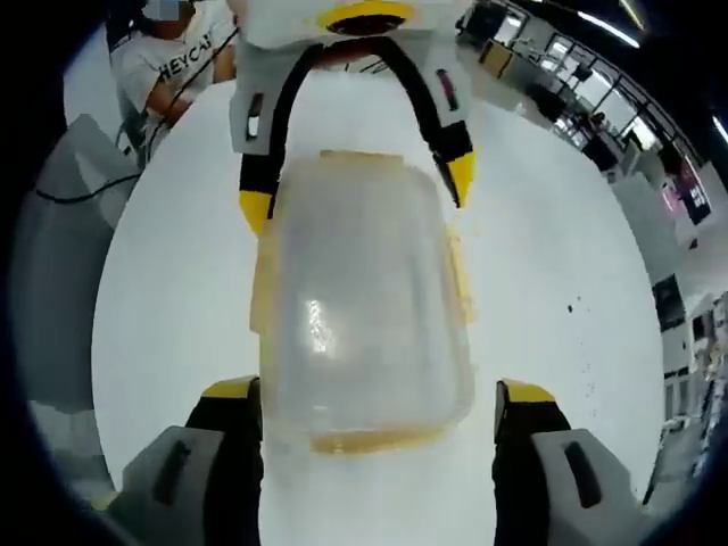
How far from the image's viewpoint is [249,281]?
0.182 meters

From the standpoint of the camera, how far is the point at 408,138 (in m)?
0.288

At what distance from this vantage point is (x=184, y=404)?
13.2 centimetres

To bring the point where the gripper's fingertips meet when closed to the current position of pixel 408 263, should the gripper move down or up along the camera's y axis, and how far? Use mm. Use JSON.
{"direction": "up", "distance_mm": 67}

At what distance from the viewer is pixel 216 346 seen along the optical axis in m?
0.158

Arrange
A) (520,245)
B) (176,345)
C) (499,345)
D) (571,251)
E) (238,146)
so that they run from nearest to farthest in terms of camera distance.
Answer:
(238,146) → (176,345) → (499,345) → (520,245) → (571,251)

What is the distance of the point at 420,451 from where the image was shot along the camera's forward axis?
15.3cm

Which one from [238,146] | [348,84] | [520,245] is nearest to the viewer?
[238,146]

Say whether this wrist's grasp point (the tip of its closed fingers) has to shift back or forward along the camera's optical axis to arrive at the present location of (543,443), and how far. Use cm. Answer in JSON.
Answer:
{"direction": "back", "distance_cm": 7.8}

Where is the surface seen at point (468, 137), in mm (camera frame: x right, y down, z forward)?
(55, -81, 115)

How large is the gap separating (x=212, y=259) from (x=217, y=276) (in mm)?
19

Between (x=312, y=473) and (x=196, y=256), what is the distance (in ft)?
0.692

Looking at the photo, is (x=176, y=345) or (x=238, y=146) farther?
(x=176, y=345)

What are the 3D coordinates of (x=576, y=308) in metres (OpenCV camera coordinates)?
(0.273, 0.043, 0.237)

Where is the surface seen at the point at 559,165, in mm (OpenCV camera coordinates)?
(429, -257, 387)

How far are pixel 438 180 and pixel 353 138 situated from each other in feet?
0.391

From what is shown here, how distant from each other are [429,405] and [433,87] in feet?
0.699

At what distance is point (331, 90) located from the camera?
0.316 metres

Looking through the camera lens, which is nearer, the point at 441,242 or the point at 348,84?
the point at 441,242

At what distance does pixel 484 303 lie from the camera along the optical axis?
0.699 feet

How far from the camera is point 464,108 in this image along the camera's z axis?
3.99 inches

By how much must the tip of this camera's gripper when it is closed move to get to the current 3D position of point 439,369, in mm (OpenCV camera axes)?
(43, 19, 53)

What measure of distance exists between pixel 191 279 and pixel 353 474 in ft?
0.697

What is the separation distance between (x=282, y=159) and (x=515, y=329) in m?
0.245

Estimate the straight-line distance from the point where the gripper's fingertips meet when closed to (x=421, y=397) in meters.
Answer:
0.063

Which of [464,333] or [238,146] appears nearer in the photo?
[238,146]

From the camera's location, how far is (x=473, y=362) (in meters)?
0.189
